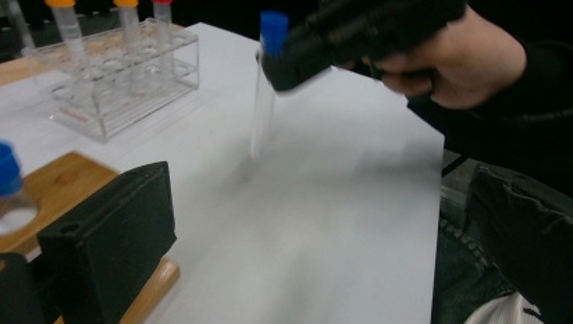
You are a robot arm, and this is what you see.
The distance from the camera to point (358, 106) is 45 centimeters.
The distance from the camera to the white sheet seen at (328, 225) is 27 centimeters.
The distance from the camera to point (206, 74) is 46 centimeters.
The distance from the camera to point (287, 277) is 23 centimeters.
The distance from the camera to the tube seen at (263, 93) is 21 centimeters.
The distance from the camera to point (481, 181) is 8 centimeters.
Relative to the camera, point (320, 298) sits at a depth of 22 centimeters.
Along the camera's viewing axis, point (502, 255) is 7 centimeters out.
